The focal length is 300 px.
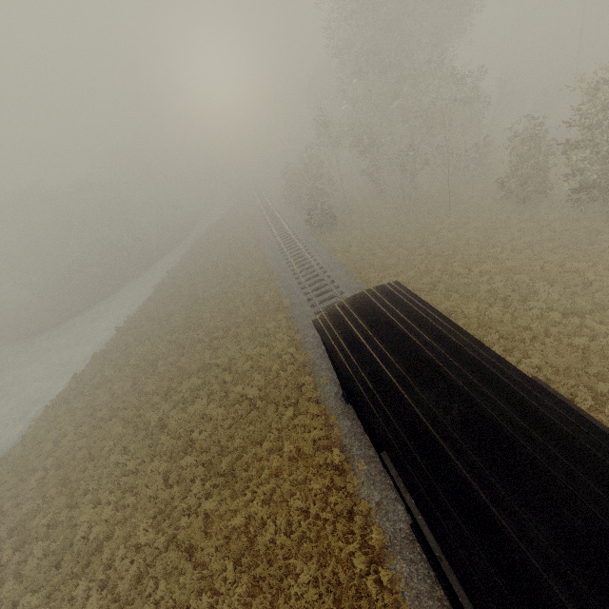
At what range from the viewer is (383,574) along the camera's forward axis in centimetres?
858

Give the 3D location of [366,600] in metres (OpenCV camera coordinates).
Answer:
(1.69, 8.05, 8.27)

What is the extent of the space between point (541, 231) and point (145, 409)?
89.5ft

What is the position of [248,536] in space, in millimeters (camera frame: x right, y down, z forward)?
(-1995, 8305, 10914)

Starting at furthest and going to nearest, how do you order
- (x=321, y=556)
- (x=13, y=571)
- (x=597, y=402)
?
1. (x=13, y=571)
2. (x=597, y=402)
3. (x=321, y=556)

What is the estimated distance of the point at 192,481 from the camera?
13.8 meters

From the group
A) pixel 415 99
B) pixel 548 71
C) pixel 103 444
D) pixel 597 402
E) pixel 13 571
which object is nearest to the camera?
pixel 597 402

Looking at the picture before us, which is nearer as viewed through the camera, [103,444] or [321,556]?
[321,556]

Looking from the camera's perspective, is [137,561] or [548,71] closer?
[137,561]

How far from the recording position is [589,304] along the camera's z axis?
13391 millimetres

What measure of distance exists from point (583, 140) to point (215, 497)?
976 inches

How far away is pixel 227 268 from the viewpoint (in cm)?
3369

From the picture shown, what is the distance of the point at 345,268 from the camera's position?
2411cm

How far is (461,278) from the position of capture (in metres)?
18.7

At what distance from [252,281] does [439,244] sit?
53.0ft

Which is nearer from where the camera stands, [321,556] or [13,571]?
[321,556]

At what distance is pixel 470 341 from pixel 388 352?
80.0 inches

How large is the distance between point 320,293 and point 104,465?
630 inches

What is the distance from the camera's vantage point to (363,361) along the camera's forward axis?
8.34 meters
